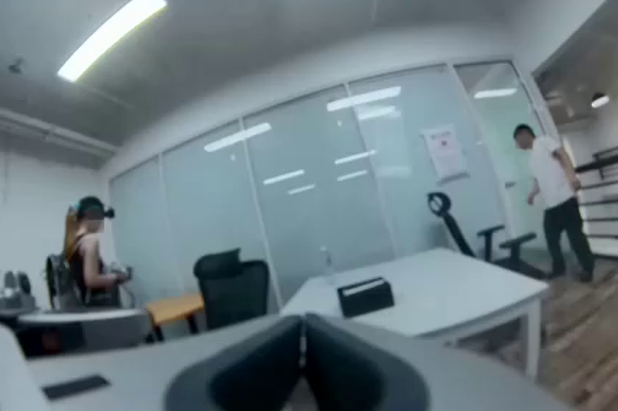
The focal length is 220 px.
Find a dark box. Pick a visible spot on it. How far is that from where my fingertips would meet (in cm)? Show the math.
Where the fingertips would meet: pixel (287, 315), depth ≈ 10.7 cm
Dark box: pixel (365, 295), depth ≈ 75.3 cm
Forward = object depth - fingertip depth = 75.3 - 10.7 = 64.6 cm
Right of the fingertips ≈ 24.6 cm
Down from the fingertips ≈ 25.3 cm
Distance = √(forward² + right² + down²) = √(64.6² + 24.6² + 25.3²) = 73.6 cm
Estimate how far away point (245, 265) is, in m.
1.247
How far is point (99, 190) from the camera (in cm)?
265.9
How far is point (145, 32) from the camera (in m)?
1.785
